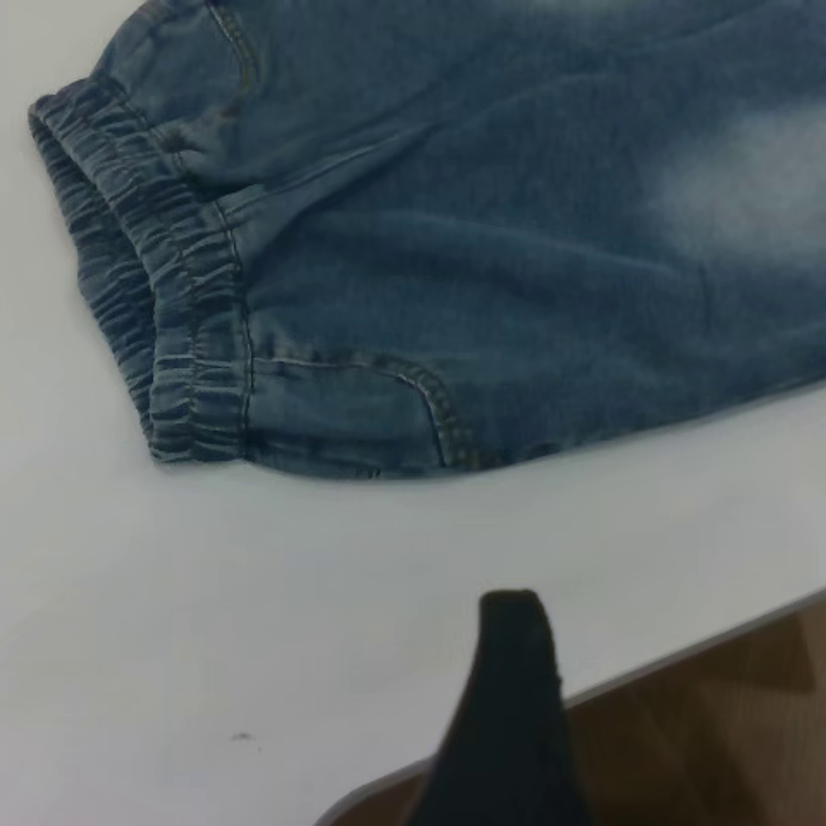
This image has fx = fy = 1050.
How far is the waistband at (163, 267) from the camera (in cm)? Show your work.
Real size ≈ 7.9 cm
Edge pixels: (81, 293), (232, 246)
Size in the image = √((232 − 81)² + (293 − 246)²) = 158 px
Distance = focal length × real size / size in the image = 1050 × 7.9 / 158 = 52.5 cm
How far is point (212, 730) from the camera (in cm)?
41.3
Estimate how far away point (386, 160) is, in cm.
50.4
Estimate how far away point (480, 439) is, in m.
0.462
